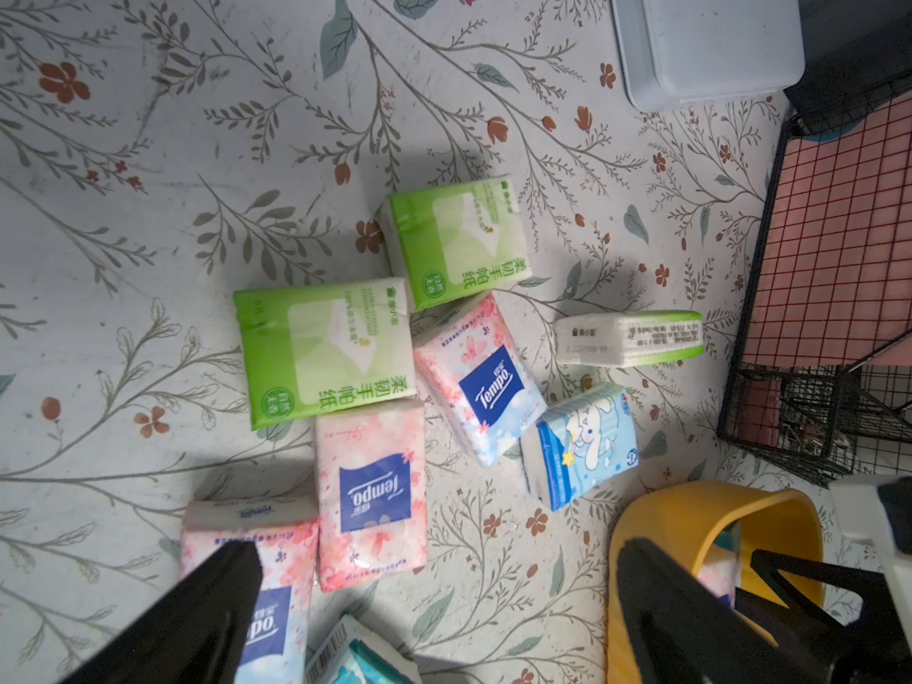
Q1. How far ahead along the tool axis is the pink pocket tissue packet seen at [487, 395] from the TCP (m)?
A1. 0.103

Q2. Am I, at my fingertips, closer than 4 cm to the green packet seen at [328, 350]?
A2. no

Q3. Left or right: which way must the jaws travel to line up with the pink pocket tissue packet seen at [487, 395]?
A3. right

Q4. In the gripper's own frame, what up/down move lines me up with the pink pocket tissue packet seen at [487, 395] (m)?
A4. 0.025 down

